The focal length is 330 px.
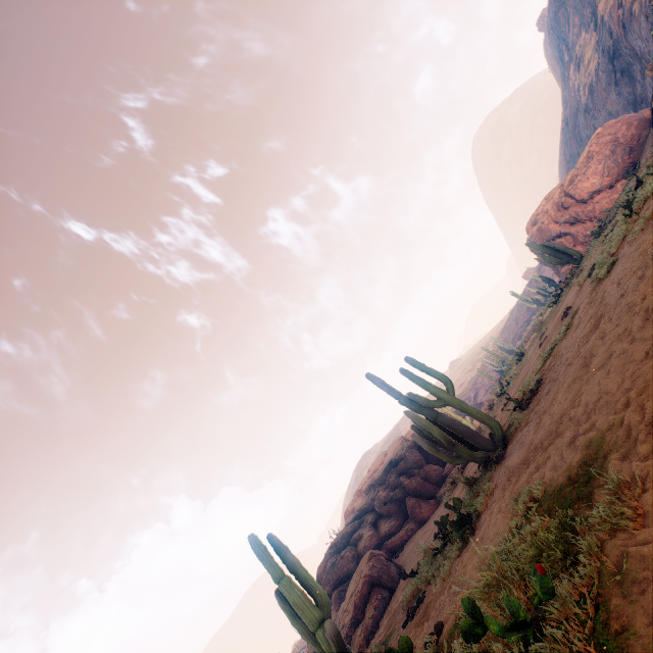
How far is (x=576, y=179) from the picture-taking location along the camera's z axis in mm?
23516

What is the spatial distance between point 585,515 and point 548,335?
12575 millimetres

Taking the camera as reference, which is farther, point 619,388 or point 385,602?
point 385,602

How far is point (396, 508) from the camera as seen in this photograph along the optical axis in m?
17.9

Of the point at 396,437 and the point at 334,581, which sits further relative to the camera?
the point at 396,437

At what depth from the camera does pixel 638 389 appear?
2.55 meters

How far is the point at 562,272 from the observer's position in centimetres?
2675

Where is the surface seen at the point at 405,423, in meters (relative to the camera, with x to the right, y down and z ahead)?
(19.36, 23.86, 79.94)

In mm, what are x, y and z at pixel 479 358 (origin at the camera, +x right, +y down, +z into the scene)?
(35798, 7543, 76625)

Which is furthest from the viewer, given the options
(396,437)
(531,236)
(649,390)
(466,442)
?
(396,437)

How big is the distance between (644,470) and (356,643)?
1291 cm

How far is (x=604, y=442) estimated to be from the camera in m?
2.59

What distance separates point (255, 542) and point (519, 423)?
6567mm

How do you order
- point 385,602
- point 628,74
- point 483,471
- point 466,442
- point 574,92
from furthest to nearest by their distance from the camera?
point 574,92, point 628,74, point 385,602, point 466,442, point 483,471

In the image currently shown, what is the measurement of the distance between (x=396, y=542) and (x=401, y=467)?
3869 mm

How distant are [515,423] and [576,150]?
64893 mm

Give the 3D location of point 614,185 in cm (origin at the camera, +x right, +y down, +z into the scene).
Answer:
(1973, -967, 2234)

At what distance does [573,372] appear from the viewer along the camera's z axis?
203 inches

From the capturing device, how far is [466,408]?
826cm

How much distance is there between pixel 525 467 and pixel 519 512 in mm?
1349

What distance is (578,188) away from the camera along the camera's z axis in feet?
76.7

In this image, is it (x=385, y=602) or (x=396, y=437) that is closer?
(x=385, y=602)

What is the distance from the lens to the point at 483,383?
60.5 m
